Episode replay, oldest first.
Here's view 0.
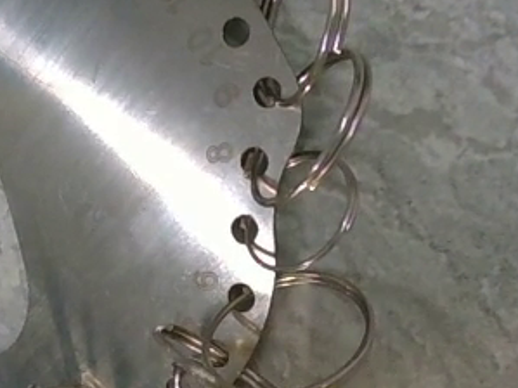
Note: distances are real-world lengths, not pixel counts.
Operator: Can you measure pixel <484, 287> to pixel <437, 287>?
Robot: 6 millimeters.
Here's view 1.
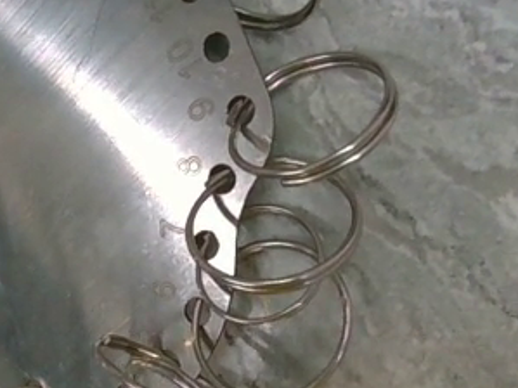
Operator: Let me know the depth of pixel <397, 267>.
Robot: 91 millimeters.
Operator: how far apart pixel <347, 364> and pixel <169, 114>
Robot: 43 millimeters.
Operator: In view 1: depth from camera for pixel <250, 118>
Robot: 94 millimeters.
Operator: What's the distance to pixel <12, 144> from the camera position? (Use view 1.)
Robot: 110 millimeters.
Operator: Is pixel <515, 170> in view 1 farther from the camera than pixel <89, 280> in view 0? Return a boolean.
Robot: False
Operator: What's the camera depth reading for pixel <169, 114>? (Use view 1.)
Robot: 98 millimeters.
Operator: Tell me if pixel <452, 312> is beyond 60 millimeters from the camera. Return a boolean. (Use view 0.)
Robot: True
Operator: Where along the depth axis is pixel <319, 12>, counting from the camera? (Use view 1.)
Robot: 94 millimeters.
